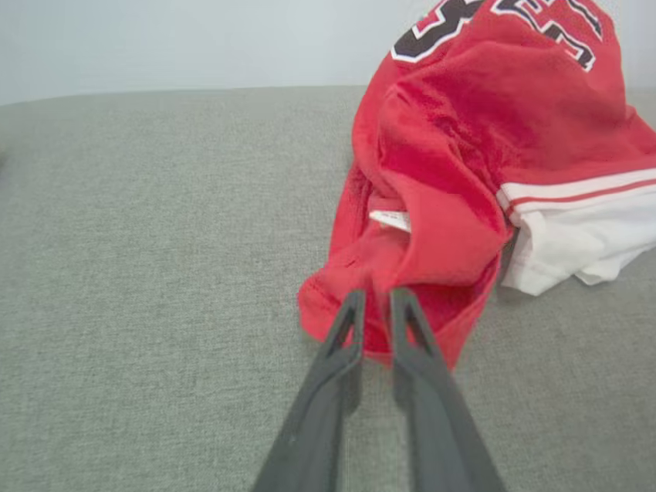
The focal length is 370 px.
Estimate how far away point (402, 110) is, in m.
0.17
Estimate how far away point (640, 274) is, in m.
0.21
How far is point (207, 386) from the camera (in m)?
0.16
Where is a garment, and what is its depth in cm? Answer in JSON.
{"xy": [496, 150], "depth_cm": 19.1}
